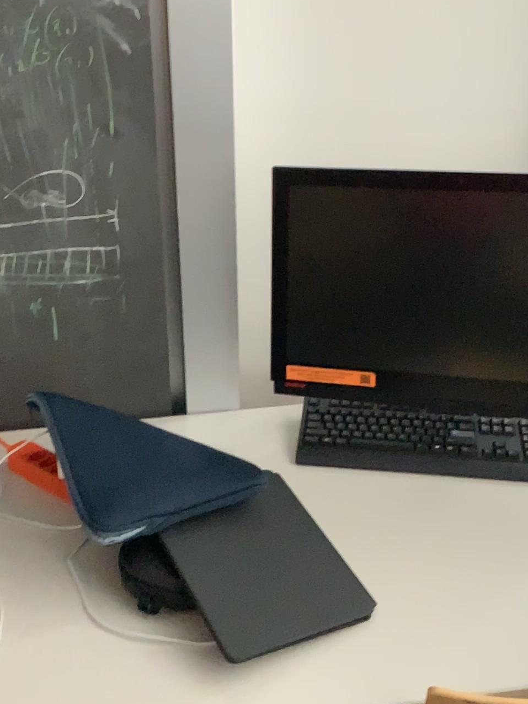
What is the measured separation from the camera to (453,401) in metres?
1.46

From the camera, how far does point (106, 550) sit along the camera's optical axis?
1255 millimetres

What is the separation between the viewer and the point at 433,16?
1624mm

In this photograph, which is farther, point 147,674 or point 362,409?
point 362,409

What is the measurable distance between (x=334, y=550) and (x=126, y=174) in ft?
2.20

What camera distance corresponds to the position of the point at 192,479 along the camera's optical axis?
4.02 feet

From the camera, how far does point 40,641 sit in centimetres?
112

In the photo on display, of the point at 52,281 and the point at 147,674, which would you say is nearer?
the point at 147,674

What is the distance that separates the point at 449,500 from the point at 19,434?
0.73 metres

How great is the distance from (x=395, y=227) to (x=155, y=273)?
0.42 metres

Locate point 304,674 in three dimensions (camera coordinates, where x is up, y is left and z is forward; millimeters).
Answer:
(-383, -48, 1076)

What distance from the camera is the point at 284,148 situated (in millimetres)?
1700

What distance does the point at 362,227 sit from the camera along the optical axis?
1391 mm

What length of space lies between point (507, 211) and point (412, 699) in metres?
0.70

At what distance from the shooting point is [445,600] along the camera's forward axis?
1.19 metres

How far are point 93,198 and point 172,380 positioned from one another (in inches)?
14.5

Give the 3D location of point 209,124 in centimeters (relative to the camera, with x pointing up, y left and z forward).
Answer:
(37, 9, 141)

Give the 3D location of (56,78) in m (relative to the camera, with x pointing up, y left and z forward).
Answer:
(0.42, 0.32, 1.34)

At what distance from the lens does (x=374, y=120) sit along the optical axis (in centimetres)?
171

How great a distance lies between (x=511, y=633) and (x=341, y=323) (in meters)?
0.55
